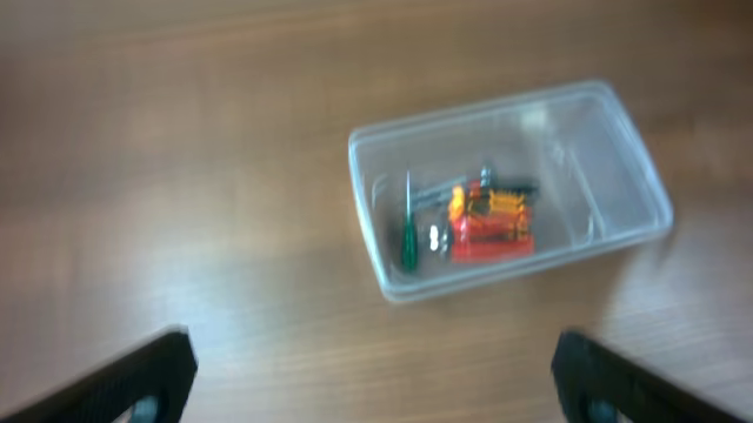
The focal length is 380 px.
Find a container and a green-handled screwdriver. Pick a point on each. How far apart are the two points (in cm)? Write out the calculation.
Container: at (555, 135), depth ≈ 52.1 cm
Green-handled screwdriver: at (408, 228), depth ≈ 48.0 cm
Difference across the image ≈ 24.1 cm
Depth difference = 52.1 - 48.0 = 4.1 cm
Total distance = √(difference across the image² + depth difference²) = √(24.1² + 4.1²) = 24.4 cm
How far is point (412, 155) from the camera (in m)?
0.52
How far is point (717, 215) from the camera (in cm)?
49.1
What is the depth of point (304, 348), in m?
0.44
